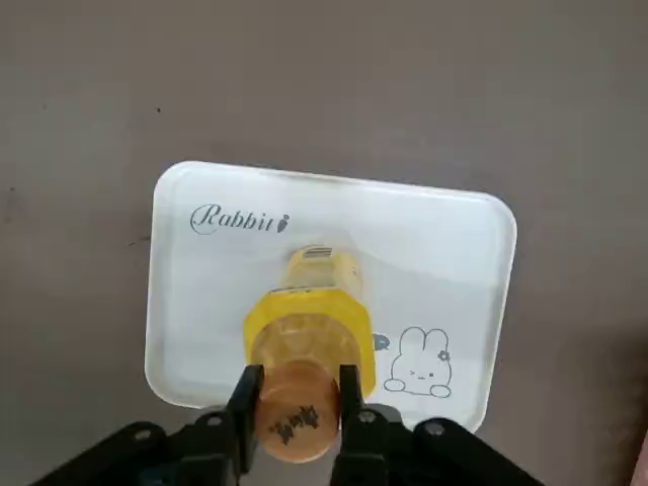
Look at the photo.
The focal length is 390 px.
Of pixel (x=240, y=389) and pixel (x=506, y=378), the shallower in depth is pixel (x=240, y=389).
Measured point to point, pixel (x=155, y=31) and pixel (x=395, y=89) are 20.8 centimetres apart.
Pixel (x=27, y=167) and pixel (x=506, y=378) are 46.7 centimetres apart.
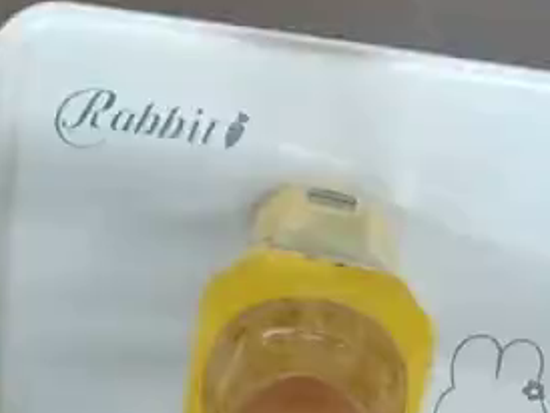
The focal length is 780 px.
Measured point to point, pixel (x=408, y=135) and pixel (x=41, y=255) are 17.8 centimetres apart.
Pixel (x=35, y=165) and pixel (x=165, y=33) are 8.5 centimetres apart.
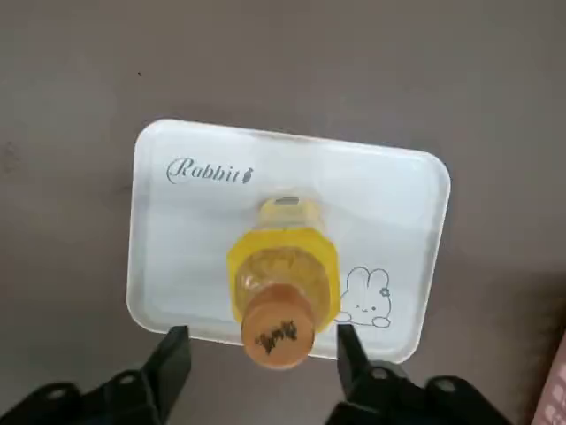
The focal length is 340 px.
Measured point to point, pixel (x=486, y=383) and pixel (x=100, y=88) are 50.1 centimetres apart.
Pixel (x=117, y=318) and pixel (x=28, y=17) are 31.4 centimetres apart.
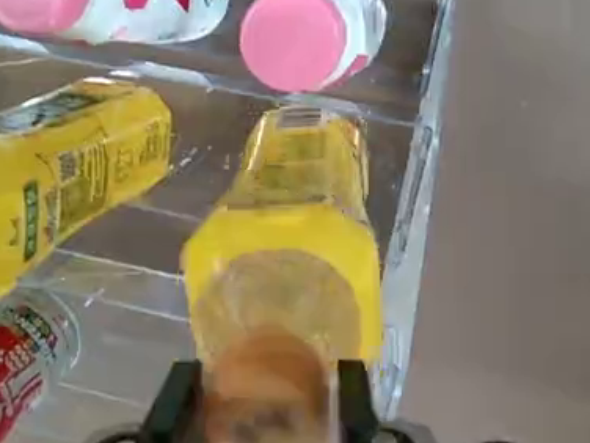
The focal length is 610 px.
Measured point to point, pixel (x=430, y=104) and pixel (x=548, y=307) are 19.4 centimetres apart.
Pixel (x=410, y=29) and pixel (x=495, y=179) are 12.2 centimetres apart.
